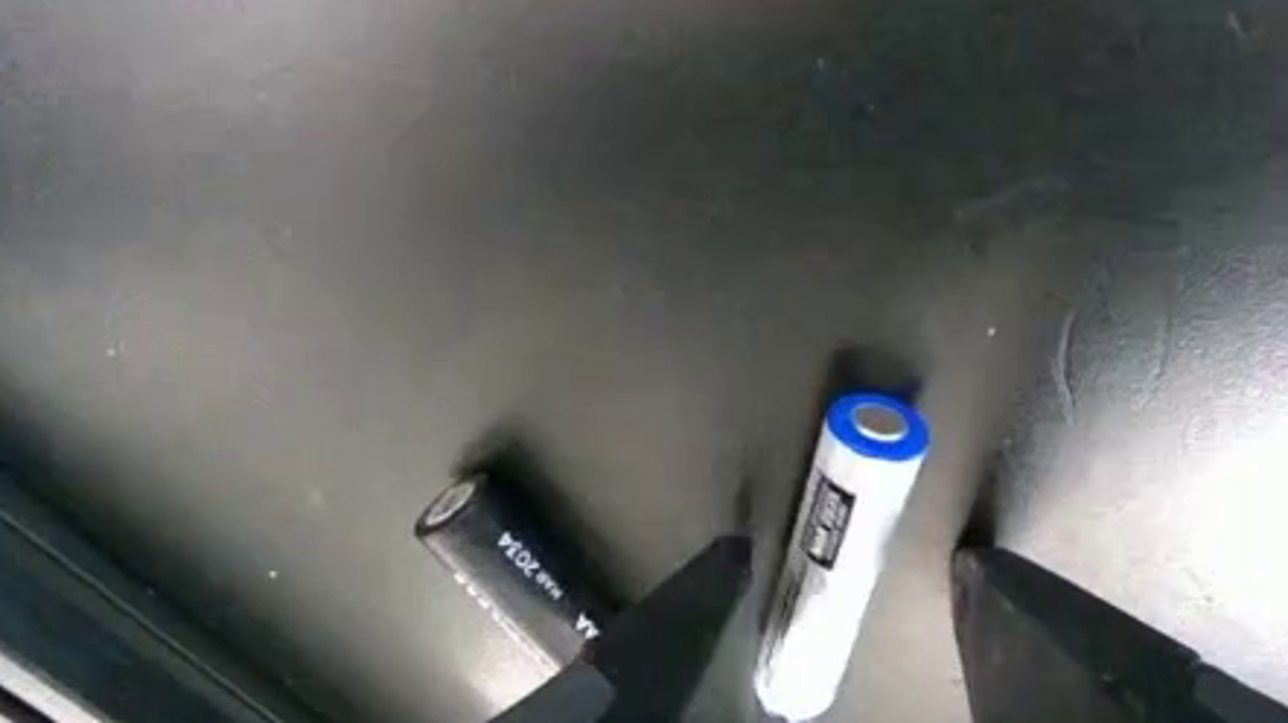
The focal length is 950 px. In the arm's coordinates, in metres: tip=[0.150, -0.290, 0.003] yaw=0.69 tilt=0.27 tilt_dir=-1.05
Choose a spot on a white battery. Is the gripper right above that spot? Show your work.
White battery: pixel (869, 450)
Going straight down, the gripper lands at: (853, 570)
Offset right in the image ≈ 0.000 m
Offset up in the image ≈ 0.022 m
Image right, in the arm's axes = (cos(yaw), sin(yaw)) = (cos(0.69), sin(0.69)) = (0.771, 0.637)
Image up, in the arm's axes = (-sin(yaw), cos(yaw)) = (-0.637, 0.771)
Move = offset right × image right + offset up × image up = 0.000 × (0.771, 0.637) + 0.022 × (-0.637, 0.771) = (-0.014, 0.017) m
New position = tip + move = (0.150, -0.290) + (-0.014, 0.017) = (0.136, -0.273) m
Length of the move = √((-0.014)² + 0.017²) = 0.022 m
Lined up (within 0.02 m)? 0.022 ≥ 0.02, so no
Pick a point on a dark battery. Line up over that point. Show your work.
Dark battery: pixel (520, 569)
Going straight down, the gripper lands at: (853, 570)
Offset right in the image ≈ -0.039 m
Offset up in the image ≈ 0.002 m
Image right, in the arm's axes = (cos(yaw), sin(yaw)) = (cos(0.69), sin(0.69)) = (0.771, 0.637)
Image up, in the arm's axes = (-sin(yaw), cos(yaw)) = (-0.637, 0.771)
Move = offset right × image right + offset up × image up = -0.039 × (0.771, 0.637) + 0.002 × (-0.637, 0.771) = (-0.031, -0.023) m
New position = tip + move = (0.150, -0.290) + (-0.031, -0.023) = (0.119, -0.313) m
Length of the move = √((-0.031)² + (-0.023)²) = 0.039 m
Lined up already (within 0.02 m)? 0.039 ≥ 0.02, so no
